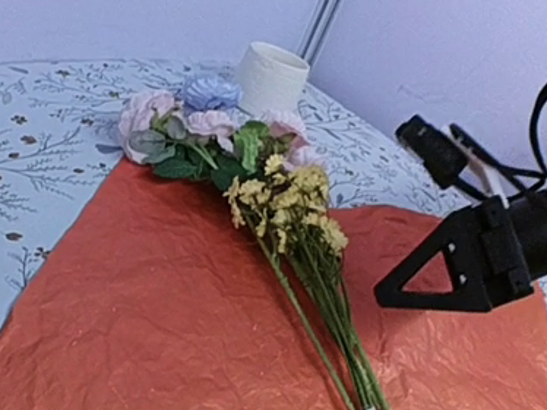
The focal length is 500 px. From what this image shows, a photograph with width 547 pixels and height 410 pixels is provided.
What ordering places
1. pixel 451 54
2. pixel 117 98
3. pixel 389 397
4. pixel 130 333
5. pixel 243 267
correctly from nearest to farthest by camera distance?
1. pixel 130 333
2. pixel 389 397
3. pixel 243 267
4. pixel 117 98
5. pixel 451 54

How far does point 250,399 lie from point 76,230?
18.1cm

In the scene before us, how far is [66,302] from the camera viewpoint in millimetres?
299

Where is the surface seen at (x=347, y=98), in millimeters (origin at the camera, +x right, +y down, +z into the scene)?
(149, -210, 971)

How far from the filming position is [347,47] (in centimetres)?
94.6

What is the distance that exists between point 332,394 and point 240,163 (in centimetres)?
24.3

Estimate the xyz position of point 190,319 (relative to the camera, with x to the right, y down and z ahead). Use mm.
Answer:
(-57, 80, 336)

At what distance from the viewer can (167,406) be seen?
0.268 meters

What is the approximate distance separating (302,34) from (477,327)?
0.686 m

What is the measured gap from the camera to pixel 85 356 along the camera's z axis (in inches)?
10.67

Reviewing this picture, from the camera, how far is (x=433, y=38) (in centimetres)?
83.6

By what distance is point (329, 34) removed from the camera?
96.3 cm

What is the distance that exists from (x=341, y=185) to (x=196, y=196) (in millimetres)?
223

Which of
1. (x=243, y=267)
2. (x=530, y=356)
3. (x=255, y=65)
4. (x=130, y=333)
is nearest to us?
(x=130, y=333)

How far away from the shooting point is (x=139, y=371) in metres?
0.280

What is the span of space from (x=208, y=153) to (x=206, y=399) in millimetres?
249

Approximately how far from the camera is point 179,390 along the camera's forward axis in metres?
0.281

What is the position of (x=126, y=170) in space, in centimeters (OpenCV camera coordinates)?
(-13.7, -3.3, 45.2)

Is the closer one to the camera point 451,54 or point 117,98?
point 117,98

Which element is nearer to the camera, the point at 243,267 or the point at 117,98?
the point at 243,267

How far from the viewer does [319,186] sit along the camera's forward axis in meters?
0.424

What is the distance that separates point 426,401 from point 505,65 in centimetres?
62.4

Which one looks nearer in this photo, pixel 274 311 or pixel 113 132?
pixel 274 311
